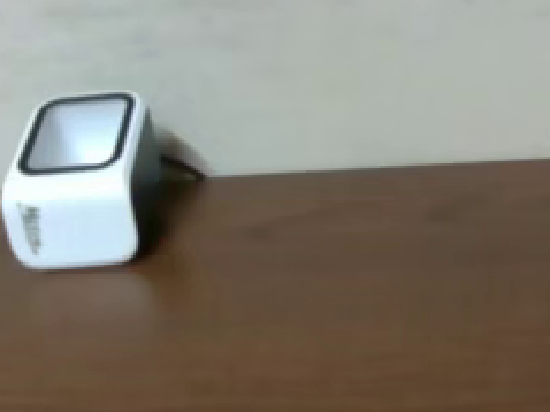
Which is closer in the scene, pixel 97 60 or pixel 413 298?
pixel 413 298

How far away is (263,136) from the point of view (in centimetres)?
62.9

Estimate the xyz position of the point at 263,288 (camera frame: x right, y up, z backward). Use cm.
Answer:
(-0.6, -5.3, -47.5)

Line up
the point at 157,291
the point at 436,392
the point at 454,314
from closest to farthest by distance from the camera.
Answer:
the point at 436,392, the point at 454,314, the point at 157,291

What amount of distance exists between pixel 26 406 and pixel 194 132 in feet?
0.964

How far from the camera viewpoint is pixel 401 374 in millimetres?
377

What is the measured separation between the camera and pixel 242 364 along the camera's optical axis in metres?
0.407

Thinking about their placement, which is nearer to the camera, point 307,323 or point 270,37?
point 307,323

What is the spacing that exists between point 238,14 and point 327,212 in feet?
0.544

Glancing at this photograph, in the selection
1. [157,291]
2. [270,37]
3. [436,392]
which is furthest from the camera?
[270,37]

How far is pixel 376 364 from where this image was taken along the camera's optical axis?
1.274ft

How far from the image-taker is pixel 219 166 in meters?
0.648

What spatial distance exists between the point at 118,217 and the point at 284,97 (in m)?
0.176

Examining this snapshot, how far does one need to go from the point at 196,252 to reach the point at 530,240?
229 mm

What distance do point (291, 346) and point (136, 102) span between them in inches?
9.51

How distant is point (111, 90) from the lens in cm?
63.6

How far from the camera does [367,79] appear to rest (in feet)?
1.946

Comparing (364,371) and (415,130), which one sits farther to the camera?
(415,130)

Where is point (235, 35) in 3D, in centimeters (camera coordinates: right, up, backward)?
(-2.7, 12.9, -59.7)

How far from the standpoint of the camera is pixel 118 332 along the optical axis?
45.6 centimetres

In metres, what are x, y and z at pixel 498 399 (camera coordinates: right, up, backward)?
(0.109, -0.094, -0.348)

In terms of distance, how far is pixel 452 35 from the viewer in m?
0.566

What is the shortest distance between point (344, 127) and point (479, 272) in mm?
203
